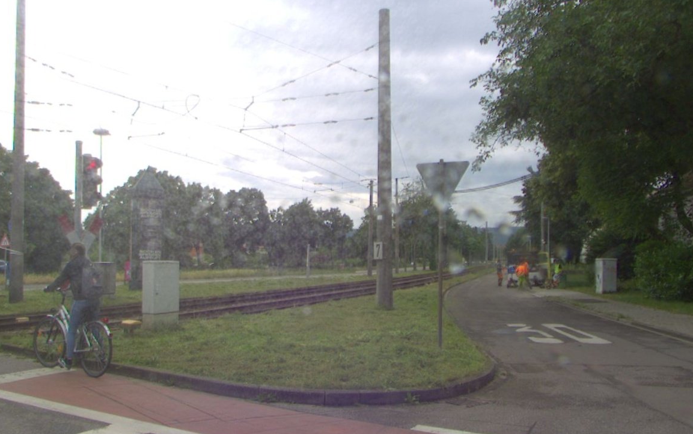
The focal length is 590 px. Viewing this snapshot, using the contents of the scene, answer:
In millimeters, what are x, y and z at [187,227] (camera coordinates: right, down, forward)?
(-19926, 1272, 72060)

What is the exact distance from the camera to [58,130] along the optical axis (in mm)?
18301

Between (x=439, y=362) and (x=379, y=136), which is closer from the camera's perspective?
(x=439, y=362)

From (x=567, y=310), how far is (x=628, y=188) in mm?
5624

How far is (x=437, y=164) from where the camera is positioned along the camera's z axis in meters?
9.61

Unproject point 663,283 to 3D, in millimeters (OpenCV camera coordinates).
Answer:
(11025, 2286, 21855)

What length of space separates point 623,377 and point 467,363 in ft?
7.26

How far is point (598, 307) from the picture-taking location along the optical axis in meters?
21.1

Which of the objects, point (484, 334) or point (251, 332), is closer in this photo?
point (251, 332)

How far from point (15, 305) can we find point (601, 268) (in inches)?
953

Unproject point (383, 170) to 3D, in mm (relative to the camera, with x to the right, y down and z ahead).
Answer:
(1069, -1353, 18241)

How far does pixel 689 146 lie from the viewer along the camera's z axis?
66.3ft

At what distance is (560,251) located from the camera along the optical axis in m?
61.2

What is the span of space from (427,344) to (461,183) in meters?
2.77

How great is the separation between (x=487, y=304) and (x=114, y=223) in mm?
55802

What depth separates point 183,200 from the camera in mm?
74885

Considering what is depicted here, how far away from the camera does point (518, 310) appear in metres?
21.0

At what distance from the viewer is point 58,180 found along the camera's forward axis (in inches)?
2384

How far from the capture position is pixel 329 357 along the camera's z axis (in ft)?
27.5

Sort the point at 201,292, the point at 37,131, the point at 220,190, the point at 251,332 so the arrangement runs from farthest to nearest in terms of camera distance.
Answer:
the point at 220,190, the point at 201,292, the point at 37,131, the point at 251,332

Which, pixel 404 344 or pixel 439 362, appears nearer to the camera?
pixel 439 362

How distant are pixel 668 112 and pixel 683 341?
11254 millimetres

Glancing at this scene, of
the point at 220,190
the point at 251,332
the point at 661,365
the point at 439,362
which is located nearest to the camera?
the point at 439,362
